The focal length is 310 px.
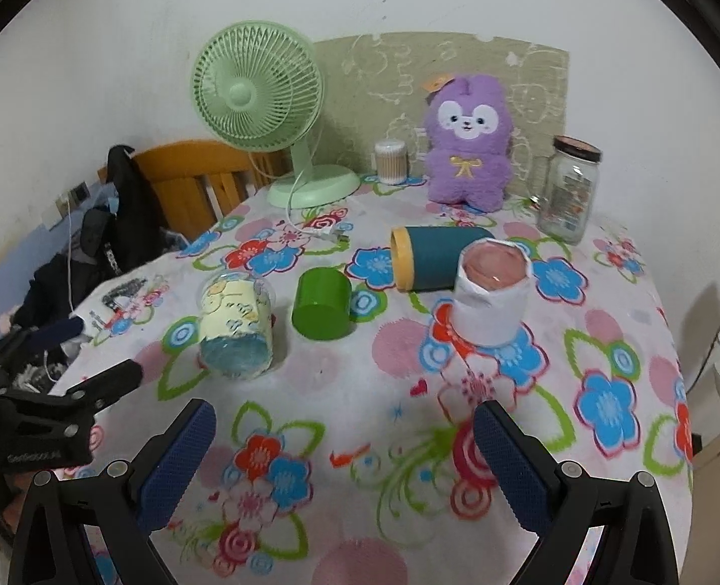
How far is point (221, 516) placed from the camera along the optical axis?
159 millimetres

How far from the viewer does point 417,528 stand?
151 millimetres

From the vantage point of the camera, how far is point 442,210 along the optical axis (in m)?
0.447

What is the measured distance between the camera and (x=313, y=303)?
249 millimetres

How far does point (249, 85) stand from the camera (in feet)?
1.072

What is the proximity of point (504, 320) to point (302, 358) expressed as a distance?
0.174 meters

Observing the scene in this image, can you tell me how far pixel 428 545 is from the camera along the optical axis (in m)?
0.141

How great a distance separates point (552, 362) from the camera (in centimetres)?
23.2

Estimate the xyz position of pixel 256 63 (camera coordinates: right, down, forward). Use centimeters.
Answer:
(-12.8, -30.4, 30.8)

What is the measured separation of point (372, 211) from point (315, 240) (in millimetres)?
107

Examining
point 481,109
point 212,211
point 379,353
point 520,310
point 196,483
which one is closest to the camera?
point 196,483

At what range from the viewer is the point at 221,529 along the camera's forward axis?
0.495ft

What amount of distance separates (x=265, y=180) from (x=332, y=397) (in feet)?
1.849

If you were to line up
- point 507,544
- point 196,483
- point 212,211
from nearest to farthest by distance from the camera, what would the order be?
point 507,544 → point 196,483 → point 212,211

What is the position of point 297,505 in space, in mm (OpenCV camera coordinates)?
(-40, 141, 168)

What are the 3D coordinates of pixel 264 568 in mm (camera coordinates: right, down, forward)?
(-59, 176, 132)

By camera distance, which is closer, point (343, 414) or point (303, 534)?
point (303, 534)

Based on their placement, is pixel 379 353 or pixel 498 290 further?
pixel 379 353

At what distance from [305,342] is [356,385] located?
0.067 metres

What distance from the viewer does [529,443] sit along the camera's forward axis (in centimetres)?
7.6

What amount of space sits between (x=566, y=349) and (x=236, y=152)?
0.722m

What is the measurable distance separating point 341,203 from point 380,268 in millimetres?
192

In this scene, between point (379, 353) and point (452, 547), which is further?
point (379, 353)
